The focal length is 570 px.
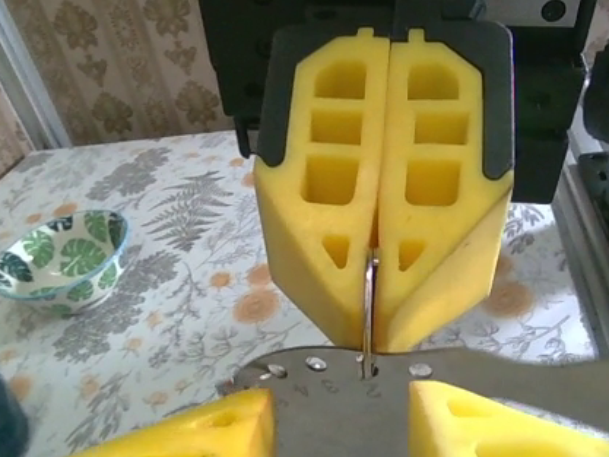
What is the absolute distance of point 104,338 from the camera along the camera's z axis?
0.492 metres

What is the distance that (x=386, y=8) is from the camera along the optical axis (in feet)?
0.444

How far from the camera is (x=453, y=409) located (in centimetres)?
8.0

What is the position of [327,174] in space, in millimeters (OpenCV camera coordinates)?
(5, -11, 113)

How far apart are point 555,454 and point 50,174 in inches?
32.29

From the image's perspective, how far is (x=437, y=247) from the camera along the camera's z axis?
4.00 inches

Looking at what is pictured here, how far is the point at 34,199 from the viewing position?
2.412 feet

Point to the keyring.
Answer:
[370,289]

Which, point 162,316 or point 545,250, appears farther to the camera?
point 162,316

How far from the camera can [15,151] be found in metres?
0.858

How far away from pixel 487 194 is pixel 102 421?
1.281 feet

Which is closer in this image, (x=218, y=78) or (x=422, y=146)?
(x=422, y=146)

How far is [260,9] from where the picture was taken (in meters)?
0.140

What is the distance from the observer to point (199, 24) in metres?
0.759

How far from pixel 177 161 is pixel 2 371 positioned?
338 millimetres

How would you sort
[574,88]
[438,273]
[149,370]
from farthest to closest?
[149,370] → [574,88] → [438,273]

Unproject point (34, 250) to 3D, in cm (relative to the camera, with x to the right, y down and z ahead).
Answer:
(-25.5, 2.0, 55.0)

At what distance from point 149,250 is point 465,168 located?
20.31 inches
